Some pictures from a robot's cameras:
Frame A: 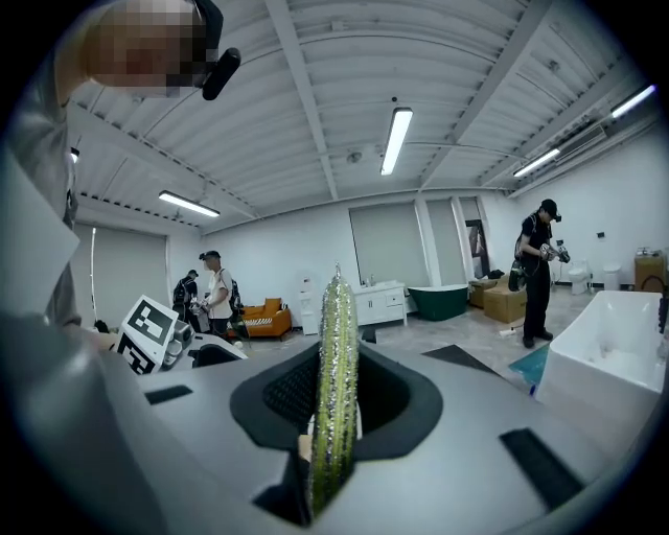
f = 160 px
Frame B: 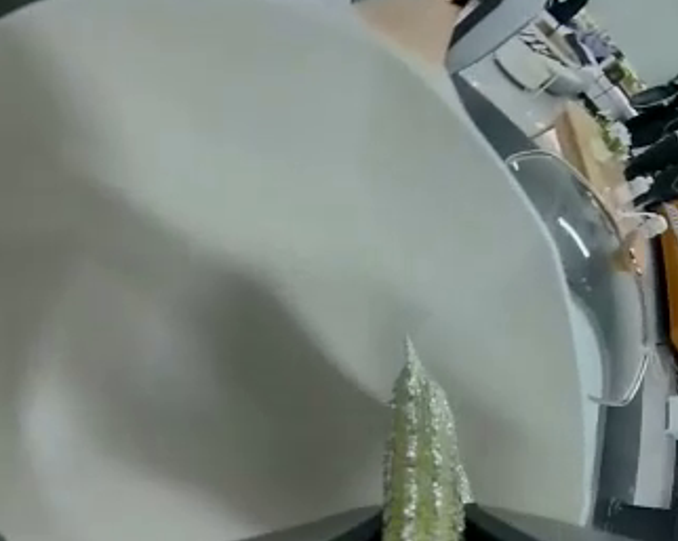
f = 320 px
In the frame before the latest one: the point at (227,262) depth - 3.46 meters
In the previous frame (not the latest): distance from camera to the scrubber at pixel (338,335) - 0.08 meters
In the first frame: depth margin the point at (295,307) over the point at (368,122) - 1.84 meters
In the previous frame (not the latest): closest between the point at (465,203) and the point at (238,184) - the point at (238,184)
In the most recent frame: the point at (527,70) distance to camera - 2.24 meters
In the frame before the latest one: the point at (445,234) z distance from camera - 3.18 meters
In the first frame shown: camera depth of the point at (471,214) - 3.14 meters
